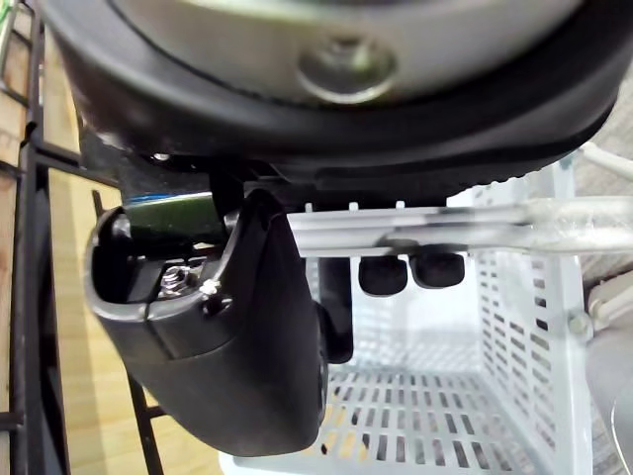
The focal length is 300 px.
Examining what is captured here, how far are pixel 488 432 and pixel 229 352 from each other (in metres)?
0.271

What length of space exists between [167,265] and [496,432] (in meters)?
0.284

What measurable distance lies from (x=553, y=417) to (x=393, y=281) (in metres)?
0.179

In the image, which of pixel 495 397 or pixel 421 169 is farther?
pixel 495 397

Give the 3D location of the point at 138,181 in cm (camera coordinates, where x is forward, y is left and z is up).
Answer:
(5.6, 3.5, 1.1)

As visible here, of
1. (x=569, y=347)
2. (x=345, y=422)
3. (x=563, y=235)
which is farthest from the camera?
(x=345, y=422)

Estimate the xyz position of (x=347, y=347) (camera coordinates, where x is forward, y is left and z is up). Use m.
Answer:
(0.114, -0.010, -0.040)

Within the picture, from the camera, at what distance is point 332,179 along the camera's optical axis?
0.239 ft

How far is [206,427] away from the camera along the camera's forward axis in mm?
64

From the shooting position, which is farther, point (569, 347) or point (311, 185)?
point (569, 347)

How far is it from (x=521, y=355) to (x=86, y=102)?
0.300 meters

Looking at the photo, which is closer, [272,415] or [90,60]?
[90,60]

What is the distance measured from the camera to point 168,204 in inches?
2.21

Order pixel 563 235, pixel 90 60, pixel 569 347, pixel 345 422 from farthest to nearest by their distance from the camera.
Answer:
pixel 345 422 > pixel 569 347 > pixel 563 235 > pixel 90 60

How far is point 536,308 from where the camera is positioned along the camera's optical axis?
0.213m

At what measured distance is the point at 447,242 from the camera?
98 mm

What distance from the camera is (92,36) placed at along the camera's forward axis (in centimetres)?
4.0

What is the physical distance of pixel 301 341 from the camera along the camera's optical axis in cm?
7.1

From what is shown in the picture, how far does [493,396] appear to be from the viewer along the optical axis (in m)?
0.276

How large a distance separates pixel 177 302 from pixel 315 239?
0.199 ft

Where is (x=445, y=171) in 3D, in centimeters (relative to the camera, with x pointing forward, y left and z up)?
(7.1, -2.9, 1.7)

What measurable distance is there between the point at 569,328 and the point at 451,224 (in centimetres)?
14.8

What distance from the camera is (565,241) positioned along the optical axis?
9.1 centimetres
